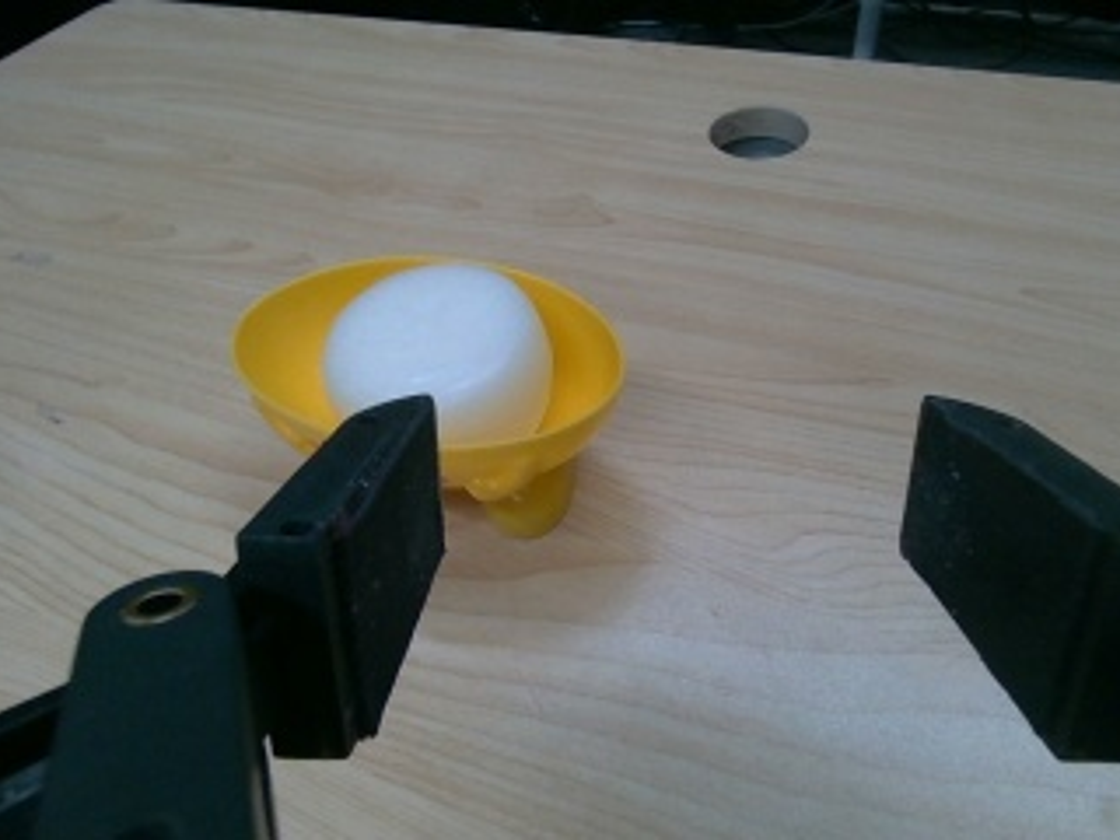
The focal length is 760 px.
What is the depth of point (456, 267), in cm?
23.5
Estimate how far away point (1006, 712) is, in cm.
19.8
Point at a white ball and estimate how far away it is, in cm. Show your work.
Location: (439, 330)
Edges: (327, 357), (551, 357)
Apparent size = 551 − 327 = 224 px
Real size ≈ 6.4 cm
Distance = focal length × real size / apparent size = 760 × 6.4 / 224 = 21.7 cm
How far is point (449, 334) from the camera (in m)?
0.21
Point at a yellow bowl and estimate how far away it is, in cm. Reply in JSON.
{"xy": [516, 474], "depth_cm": 21.0}
